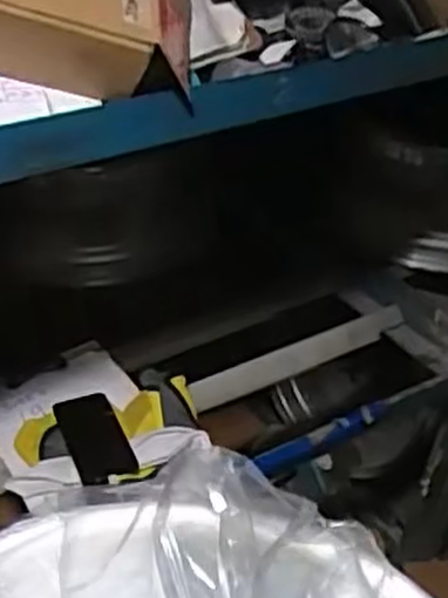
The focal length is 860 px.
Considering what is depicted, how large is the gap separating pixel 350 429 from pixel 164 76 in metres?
0.682

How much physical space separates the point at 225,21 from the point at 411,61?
21.4cm

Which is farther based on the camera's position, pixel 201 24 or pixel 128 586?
pixel 201 24

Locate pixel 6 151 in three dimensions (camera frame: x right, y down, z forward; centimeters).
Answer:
(-17.6, -11.8, 70.4)

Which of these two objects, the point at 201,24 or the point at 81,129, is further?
the point at 201,24

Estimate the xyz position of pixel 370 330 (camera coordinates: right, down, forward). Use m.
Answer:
(0.254, 0.057, 1.523)

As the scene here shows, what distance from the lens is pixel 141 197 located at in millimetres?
1616

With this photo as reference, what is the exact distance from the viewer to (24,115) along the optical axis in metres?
0.729

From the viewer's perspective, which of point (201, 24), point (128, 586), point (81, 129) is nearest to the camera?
point (128, 586)

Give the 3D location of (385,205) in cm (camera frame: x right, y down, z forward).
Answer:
(30.2, -17.1, 167.6)

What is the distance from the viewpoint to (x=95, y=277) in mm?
1605

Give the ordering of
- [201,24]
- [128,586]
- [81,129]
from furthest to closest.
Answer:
[201,24]
[81,129]
[128,586]

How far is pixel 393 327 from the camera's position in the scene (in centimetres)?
155.1

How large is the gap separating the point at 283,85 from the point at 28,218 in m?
0.802

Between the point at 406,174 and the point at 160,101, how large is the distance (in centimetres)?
94.4

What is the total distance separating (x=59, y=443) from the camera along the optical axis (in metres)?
1.164

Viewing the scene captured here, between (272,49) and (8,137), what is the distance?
0.350m

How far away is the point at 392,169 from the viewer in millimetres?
1628

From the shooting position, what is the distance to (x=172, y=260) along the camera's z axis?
1.670 metres

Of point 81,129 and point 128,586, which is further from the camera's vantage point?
point 81,129

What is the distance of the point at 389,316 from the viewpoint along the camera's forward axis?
158.0 cm

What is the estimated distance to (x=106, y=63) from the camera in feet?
2.358

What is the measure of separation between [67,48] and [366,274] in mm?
1119
